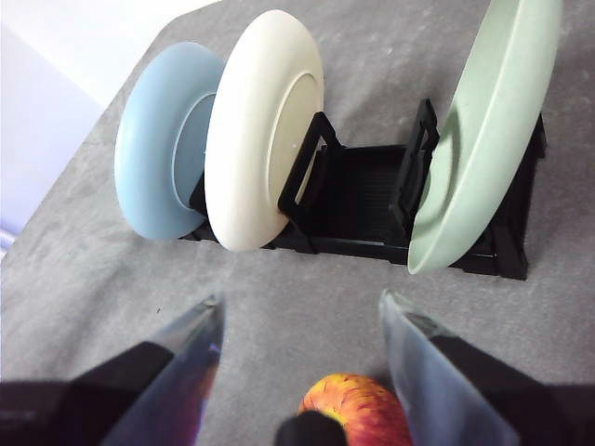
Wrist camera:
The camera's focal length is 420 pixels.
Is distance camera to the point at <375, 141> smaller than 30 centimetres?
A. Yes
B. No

B

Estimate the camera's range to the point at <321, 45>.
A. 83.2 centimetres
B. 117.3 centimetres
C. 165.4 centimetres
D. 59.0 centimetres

D

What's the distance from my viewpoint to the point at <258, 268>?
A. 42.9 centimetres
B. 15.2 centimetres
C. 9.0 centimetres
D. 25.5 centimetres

A

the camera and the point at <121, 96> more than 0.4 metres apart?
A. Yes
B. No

A

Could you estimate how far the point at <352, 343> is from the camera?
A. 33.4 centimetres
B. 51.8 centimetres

A

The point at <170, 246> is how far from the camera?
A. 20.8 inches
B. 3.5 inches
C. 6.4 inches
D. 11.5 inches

A

